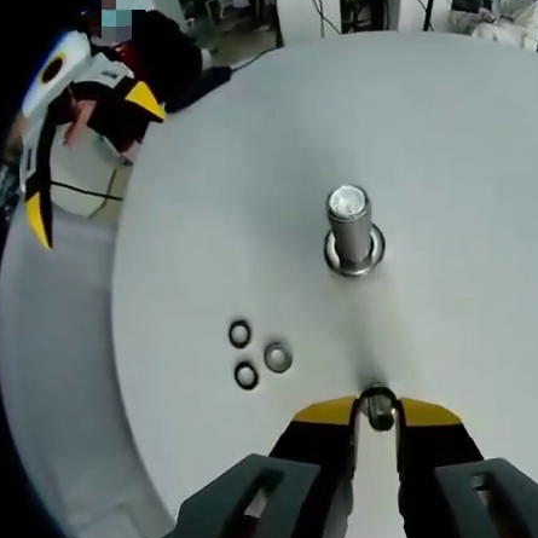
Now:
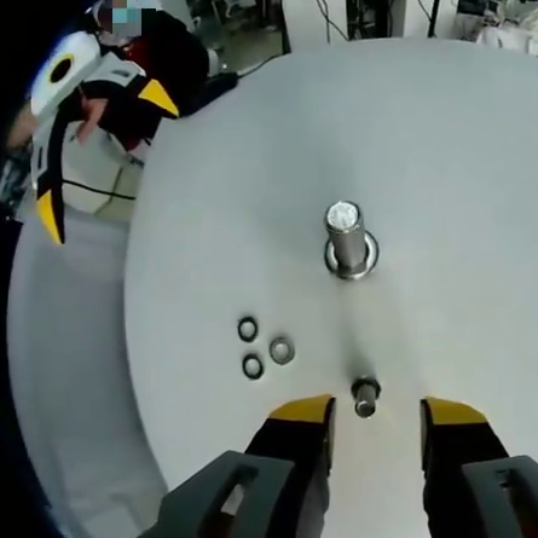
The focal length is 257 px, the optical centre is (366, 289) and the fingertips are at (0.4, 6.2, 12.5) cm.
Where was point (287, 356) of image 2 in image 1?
[284, 363]
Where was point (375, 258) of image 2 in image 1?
[380, 252]
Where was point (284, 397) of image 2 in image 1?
[291, 405]
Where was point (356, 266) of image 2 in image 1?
[360, 261]
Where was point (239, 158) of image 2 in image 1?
[231, 151]
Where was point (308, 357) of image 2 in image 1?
[308, 363]
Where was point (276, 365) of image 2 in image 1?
[272, 374]
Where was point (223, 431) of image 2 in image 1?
[216, 445]
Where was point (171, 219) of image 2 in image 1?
[159, 218]
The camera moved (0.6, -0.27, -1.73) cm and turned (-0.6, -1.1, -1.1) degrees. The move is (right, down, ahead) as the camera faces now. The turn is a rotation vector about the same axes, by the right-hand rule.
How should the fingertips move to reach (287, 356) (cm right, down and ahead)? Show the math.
In image 1: (284, 363)
Lens distortion: small
Without the rotation = (284, 363) rotated by (0.6, 1.1, 1.1) degrees = (288, 358)
Shift in y = 358 - 356 = 2 px, too small to triangulate
Estimated depth ≈ 17.0 cm
Right of the camera ≈ -5.5 cm
Down from the camera ≈ 4.7 cm
From the fingertips = (right, down, depth) - fingertips = (-5.5, 4.7, 17.0) - (0.4, 6.2, 12.5) = (-5.9, -1.5, 4.5) cm
Between the fingers? no
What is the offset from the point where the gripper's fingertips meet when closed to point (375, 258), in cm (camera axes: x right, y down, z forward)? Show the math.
In image 1: (380, 252)
Lens distortion: small
Without the rotation = (380, 252) rotated by (0.6, 1.1, 1.1) degrees = (386, 250)
Shift in x = 386 - 375 = 11 px
Pixels from centre = 386 - 366 = 20 px
Depth = (focal length · move right - pixels from centre · move ahead) / shift = (257 · 0.6 - 20 · (-1.73)) / 11 = (154.2 - (-34.6)) / 11 = 188.8 / 11 = 17.2 cm
Right of the camera = (x - centre x) · depth / focal length = (375 - 366) · 17.2 / 257 = 0.6 cm
Down from the camera = (y - centre y) · depth / focal length = (258 - 289) · 17.2 / 257 = -2.1 cm
From the fingertips = (right, down, depth) - fingertips = (0.6, -2.1, 17.2) - (0.4, 6.2, 12.5) = (0.2, -8.3, 4.7) cm
Between the fingers? no
